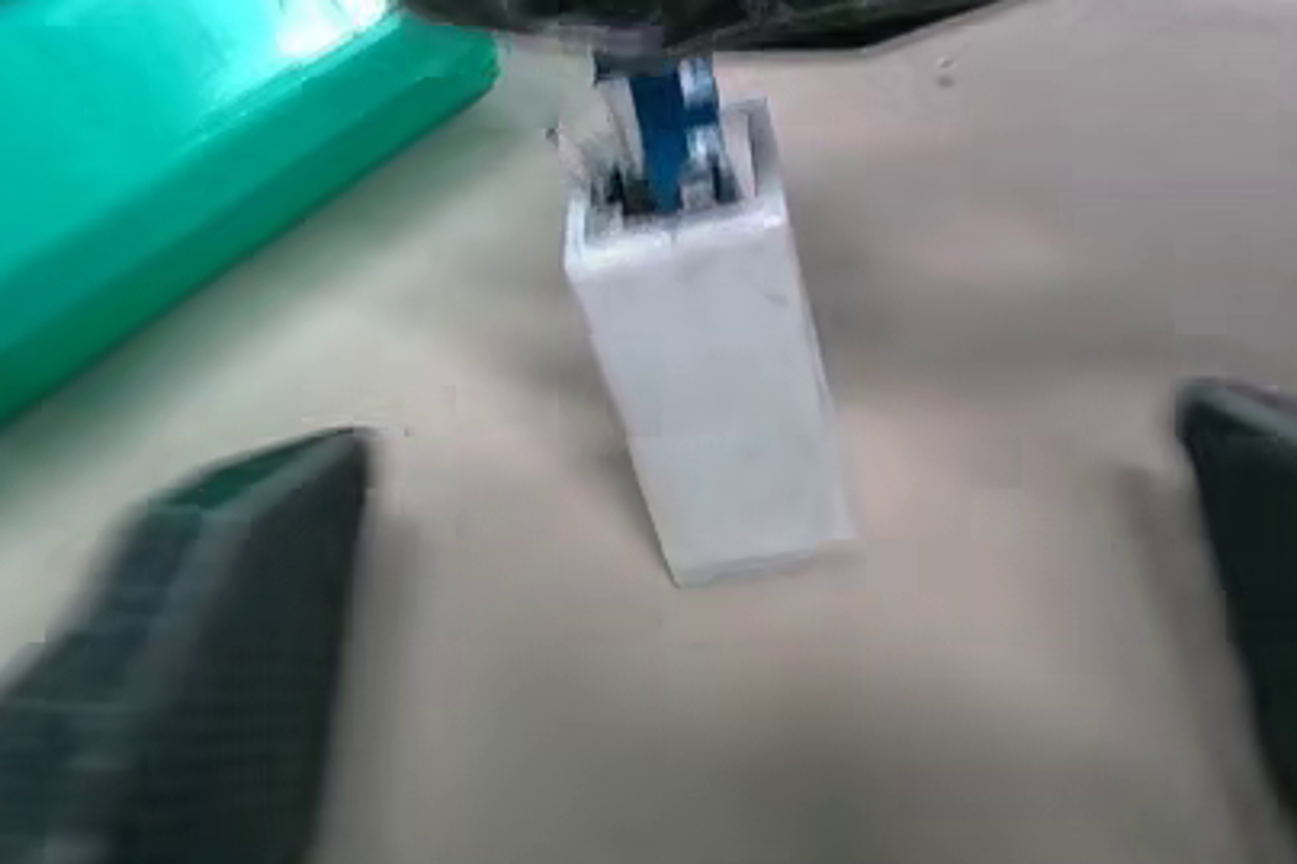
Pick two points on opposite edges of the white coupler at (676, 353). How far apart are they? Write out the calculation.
Physical size ≈ 1.6 cm
Opposite edges: (601, 371), (814, 323)
Apparent size = √((814 − 601)² + (371 − 323)²) = 218 px
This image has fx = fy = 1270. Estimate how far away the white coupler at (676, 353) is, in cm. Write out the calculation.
Depth = focal length × physical size / apparent size = 1270 × 1.6 / 218 = 9.3 cm
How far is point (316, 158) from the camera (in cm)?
15.2
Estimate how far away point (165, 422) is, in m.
0.138
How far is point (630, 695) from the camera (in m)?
0.103
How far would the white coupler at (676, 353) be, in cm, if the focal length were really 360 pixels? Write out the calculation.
Depth = focal length × physical size / apparent size = 360 × 1.6 / 218 = 2.6 cm
